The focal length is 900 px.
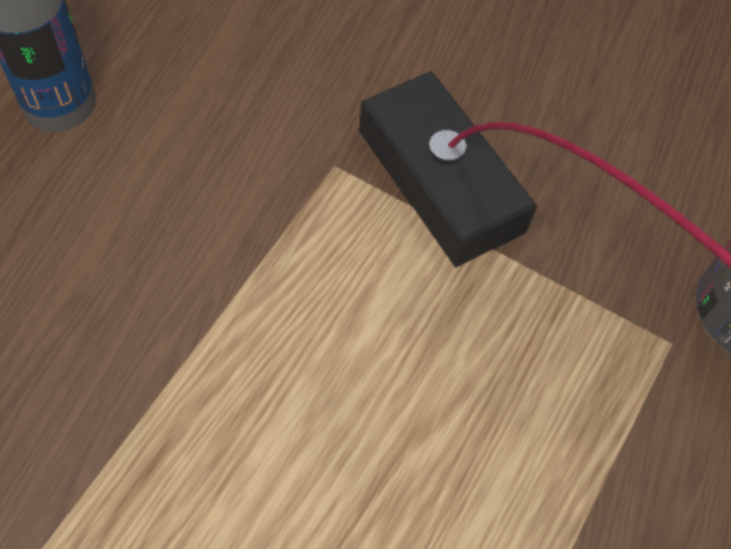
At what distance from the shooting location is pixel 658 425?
505mm

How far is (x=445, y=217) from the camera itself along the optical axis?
523 millimetres

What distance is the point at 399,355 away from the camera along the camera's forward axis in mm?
514

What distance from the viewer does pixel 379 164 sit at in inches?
22.76

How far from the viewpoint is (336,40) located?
626 mm

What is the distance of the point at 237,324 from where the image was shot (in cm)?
51.8

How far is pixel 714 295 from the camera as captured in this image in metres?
0.513

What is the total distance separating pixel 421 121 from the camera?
55.2cm
